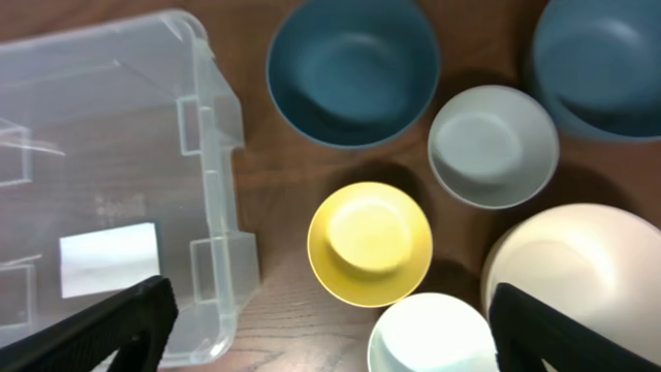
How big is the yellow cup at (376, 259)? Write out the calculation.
Physical size ≈ 12.1 cm
Endpoints: (341, 188), (397, 300)
Size in pixels = sqrt((397 - 341)^2 + (300 - 188)^2) = 125 px
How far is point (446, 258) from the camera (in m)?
0.359
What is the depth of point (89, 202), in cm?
40.2
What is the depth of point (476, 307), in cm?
35.0
